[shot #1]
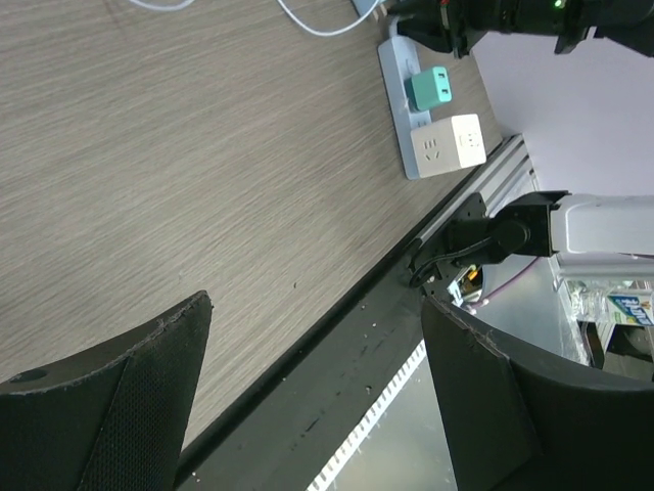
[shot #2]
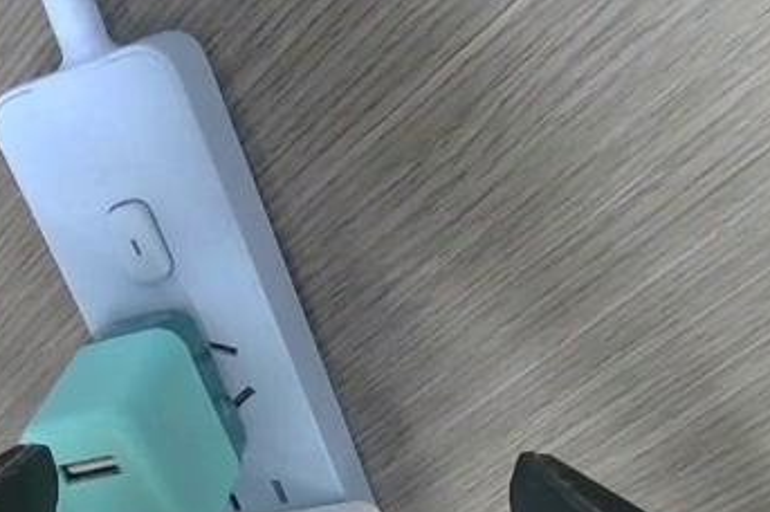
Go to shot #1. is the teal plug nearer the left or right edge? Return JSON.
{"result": "right"}
